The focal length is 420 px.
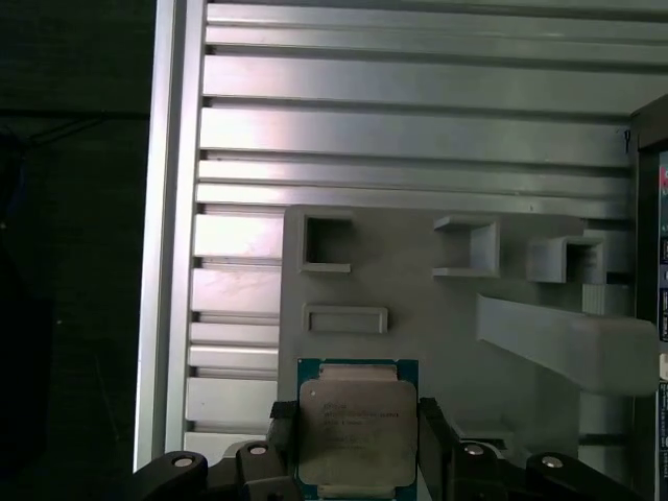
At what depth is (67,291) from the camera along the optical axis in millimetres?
1153

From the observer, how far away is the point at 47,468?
1.131 m

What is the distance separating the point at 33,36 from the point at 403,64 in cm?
134.1

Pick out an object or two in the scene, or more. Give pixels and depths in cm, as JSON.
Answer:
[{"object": "cpu", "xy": [357, 433], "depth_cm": 14.9}]

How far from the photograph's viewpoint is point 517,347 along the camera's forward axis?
0.781ft

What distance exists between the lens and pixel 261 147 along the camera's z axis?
0.307 metres

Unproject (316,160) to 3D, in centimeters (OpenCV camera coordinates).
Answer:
(-1.1, -7.0, 30.7)

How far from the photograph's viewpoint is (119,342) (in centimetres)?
114.7

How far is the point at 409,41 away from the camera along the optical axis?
0.310 m

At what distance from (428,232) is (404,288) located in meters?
0.044

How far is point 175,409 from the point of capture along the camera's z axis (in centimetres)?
30.1

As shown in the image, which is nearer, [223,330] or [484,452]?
[484,452]

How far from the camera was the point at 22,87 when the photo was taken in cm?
116.5

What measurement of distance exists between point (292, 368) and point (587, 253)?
0.701ft

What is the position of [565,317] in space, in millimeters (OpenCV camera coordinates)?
(101, 27, 178)

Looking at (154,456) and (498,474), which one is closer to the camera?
(498,474)

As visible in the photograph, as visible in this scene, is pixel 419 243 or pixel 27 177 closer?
pixel 419 243

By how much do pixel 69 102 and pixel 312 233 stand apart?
1.214m
